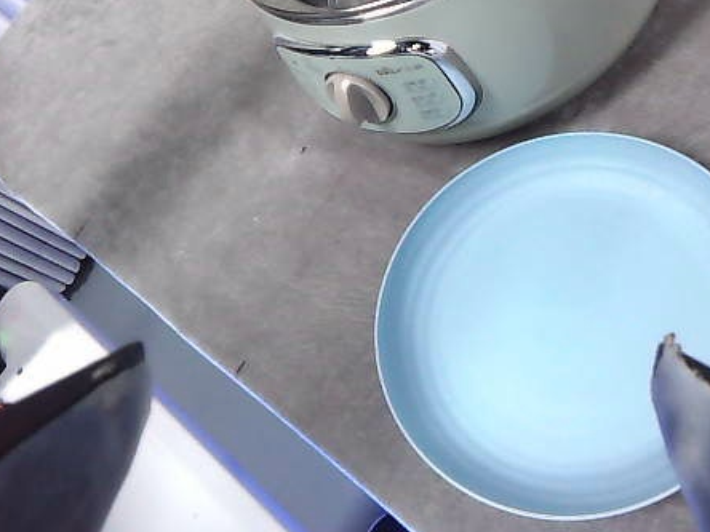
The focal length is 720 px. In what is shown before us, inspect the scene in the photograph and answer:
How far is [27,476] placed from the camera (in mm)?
98

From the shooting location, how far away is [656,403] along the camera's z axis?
13.1 cm

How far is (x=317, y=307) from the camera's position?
459 millimetres

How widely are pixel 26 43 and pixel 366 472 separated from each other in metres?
0.613

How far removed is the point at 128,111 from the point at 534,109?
15.17 inches

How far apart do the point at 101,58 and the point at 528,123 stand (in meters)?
0.445

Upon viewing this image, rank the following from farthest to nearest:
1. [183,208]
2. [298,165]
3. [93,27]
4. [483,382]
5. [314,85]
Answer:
[93,27] > [183,208] > [298,165] > [314,85] > [483,382]

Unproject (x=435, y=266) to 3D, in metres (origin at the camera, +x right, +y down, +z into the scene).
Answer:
(0.047, 0.000, 0.417)

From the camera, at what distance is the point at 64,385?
0.112 m

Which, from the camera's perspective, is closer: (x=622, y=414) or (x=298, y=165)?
(x=622, y=414)

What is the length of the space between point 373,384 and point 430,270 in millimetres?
73

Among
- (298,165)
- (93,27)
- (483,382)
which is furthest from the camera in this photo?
(93,27)

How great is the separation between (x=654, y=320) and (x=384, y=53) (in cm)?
18.8

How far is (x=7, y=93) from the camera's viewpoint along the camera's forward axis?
0.746 meters

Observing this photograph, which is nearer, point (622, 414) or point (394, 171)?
point (622, 414)

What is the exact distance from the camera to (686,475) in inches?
4.66

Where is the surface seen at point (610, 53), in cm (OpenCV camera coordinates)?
(14.0, -11.7, 38.3)

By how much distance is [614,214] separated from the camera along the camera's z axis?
1.240ft

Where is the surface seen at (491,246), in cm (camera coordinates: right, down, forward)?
(7.8, -1.1, 40.7)

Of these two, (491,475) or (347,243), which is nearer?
(491,475)

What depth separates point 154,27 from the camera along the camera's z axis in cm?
66.9

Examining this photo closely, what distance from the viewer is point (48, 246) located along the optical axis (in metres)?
1.643

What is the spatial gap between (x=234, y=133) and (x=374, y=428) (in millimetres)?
268
